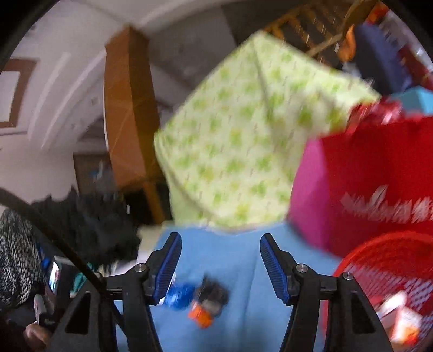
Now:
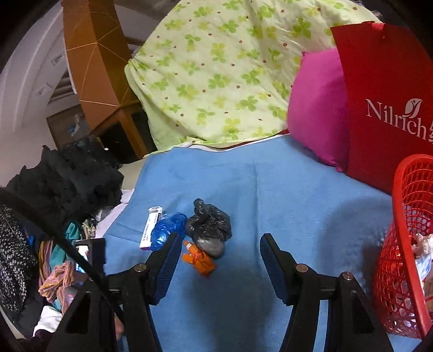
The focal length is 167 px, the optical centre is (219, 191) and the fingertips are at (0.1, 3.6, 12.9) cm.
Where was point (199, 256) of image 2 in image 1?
[202, 312]
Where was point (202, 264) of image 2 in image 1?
[202, 319]
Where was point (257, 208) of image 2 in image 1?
[251, 285]
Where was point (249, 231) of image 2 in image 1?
[242, 302]
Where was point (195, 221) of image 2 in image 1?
[201, 289]
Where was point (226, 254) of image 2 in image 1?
[222, 315]
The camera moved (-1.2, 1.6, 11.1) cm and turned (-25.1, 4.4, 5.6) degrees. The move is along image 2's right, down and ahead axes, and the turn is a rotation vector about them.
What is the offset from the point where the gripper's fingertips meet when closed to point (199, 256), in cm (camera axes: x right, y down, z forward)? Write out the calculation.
In image 1: (202, 312)
Lens distortion: too large to triangulate
Depth by eye ~ 25.1 cm
Right of the camera ~ -3.1 cm
Down from the camera ~ 10.4 cm
Offset = (right, down, depth) - fingertips = (-3.1, 10.4, 25.1) - (0.1, 3.6, 12.9) = (-3.2, 6.8, 12.2) cm
Between the fingers? no
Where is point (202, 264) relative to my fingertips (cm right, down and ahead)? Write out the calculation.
In image 1: (202, 319)
Lens distortion: too large to triangulate
Depth by eye ~ 24.7 cm
Right of the camera ~ -2.7 cm
Down from the camera ~ 11.8 cm
Offset = (right, down, depth) - fingertips = (-2.7, 11.8, 24.7) - (0.1, 3.6, 12.9) = (-2.8, 8.2, 11.8) cm
Between the fingers? no
